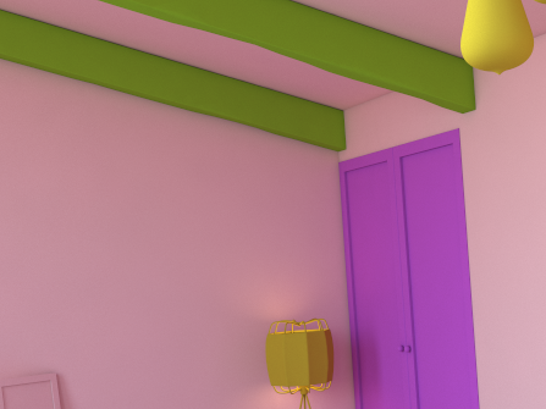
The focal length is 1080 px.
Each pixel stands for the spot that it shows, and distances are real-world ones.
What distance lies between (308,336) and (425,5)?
2546 mm

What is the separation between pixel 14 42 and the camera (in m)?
6.96

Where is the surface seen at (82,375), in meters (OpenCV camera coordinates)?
(-1.20, 1.09, 7.06)

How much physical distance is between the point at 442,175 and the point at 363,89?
95 cm

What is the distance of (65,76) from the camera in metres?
7.19

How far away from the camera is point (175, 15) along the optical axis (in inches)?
218

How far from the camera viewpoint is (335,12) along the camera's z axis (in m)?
5.82

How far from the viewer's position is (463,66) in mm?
6121

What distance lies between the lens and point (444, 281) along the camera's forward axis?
258 inches

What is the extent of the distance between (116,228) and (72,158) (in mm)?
531

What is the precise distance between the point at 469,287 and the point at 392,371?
4.02 feet

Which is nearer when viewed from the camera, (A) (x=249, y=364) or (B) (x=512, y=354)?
(B) (x=512, y=354)

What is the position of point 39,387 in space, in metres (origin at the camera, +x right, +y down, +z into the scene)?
(-1.43, 1.14, 6.89)

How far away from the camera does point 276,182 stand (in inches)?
302

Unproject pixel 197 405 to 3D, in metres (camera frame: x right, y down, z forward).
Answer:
(-0.50, 1.35, 7.31)

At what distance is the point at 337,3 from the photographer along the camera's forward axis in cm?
566

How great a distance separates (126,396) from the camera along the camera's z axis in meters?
7.15

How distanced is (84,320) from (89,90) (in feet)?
4.87

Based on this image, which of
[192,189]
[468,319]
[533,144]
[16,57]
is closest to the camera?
[533,144]

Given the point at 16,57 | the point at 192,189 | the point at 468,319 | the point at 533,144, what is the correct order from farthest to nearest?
the point at 192,189, the point at 16,57, the point at 468,319, the point at 533,144

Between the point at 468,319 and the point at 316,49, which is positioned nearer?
the point at 316,49

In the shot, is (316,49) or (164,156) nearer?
(316,49)

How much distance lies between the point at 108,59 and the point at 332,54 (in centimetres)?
192
